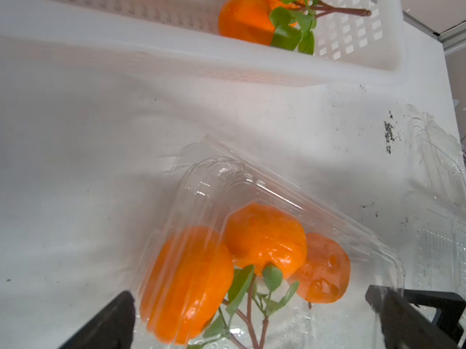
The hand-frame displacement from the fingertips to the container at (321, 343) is 0.067 m right, 0.187 m down and 0.089 m forward.
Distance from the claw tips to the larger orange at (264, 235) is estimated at 0.083 m.
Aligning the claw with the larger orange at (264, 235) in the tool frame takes 0.005 m right and 0.037 m down.
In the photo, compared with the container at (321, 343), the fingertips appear higher.
